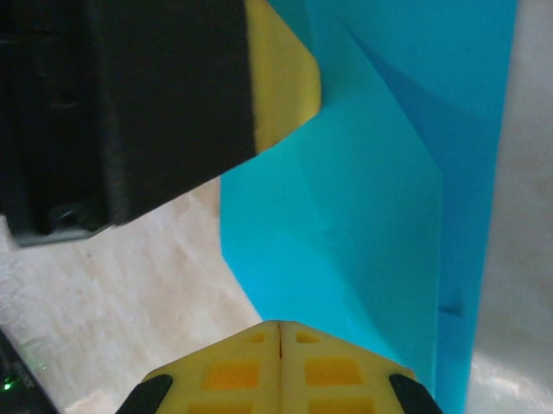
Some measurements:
Distance (the surface at (x=338, y=176), the surface at (x=243, y=352)) = 0.06 m
the surface at (x=122, y=103) depth value = 0.06 m
viewer distance to the surface at (x=308, y=82) = 0.10 m
which farther the surface at (x=338, y=176) vs the surface at (x=99, y=132) = the surface at (x=338, y=176)
